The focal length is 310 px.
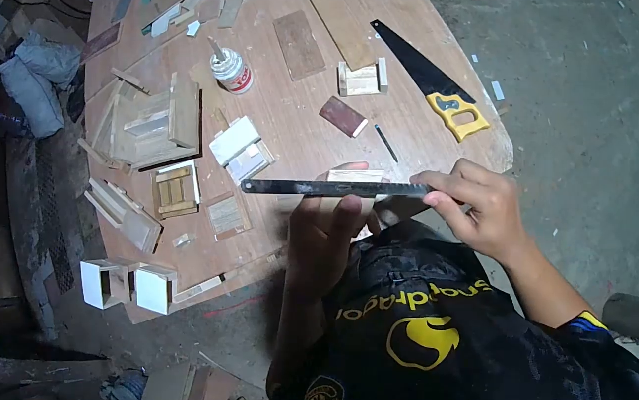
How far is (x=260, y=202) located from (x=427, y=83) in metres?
0.514

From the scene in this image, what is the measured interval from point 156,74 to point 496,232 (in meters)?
1.011

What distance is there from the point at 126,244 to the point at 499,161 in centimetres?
102.0

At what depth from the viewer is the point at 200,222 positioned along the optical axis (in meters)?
0.744

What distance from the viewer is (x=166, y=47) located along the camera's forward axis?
82.7 cm

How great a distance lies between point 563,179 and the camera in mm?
1358

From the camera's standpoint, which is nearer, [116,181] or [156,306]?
[156,306]

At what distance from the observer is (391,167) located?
70.3cm

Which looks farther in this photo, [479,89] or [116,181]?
[116,181]

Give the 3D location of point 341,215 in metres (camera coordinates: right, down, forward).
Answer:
(0.019, 0.014, 0.262)

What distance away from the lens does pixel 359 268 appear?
1.619ft

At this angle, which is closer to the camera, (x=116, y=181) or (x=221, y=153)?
(x=221, y=153)

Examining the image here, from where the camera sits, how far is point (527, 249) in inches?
11.09

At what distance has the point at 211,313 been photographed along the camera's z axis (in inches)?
57.72

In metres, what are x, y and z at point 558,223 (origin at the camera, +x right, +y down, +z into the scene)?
(1.343, 0.159, 1.344)

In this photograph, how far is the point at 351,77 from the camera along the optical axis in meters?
0.725

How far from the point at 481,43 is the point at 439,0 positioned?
0.365m

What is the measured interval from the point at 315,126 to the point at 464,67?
0.427 metres

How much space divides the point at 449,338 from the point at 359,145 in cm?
53.1

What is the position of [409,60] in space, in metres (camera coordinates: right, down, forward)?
(0.226, -0.364, 0.711)

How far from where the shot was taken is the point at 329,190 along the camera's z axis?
25.8 centimetres
